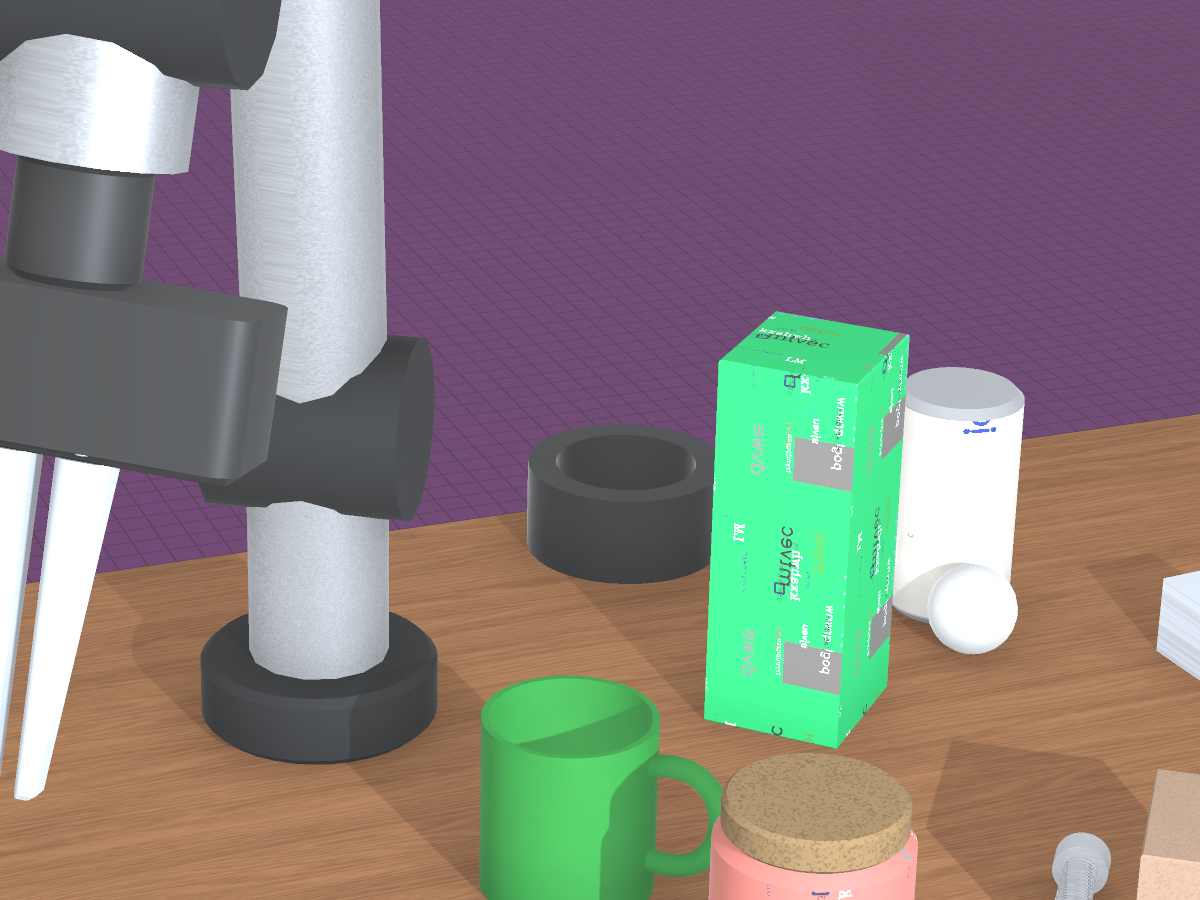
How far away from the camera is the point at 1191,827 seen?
137.8 cm

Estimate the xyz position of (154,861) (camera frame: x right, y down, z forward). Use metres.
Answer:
(-0.200, 0.185, 1.505)

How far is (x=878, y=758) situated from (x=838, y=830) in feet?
0.922

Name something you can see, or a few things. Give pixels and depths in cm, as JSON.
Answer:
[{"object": "box", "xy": [804, 526], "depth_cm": 158.2}, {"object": "jar", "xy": [813, 832], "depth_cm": 133.2}]

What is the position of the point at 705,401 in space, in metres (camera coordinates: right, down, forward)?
(0.133, -0.061, 4.232)

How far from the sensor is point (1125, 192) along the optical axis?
198.41 inches

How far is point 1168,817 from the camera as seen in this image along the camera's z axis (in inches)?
54.54

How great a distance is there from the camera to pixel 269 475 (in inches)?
61.01

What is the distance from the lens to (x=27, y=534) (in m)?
1.143

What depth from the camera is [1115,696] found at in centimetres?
167.8

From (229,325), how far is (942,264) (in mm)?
3688

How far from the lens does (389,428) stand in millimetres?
1532

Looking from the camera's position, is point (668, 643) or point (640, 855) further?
point (668, 643)

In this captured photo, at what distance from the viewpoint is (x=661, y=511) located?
1772mm

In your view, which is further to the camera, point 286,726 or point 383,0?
point 383,0

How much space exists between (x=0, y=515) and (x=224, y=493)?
0.435 metres

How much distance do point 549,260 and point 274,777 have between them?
314.9cm

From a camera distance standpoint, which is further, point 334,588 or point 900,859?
point 334,588
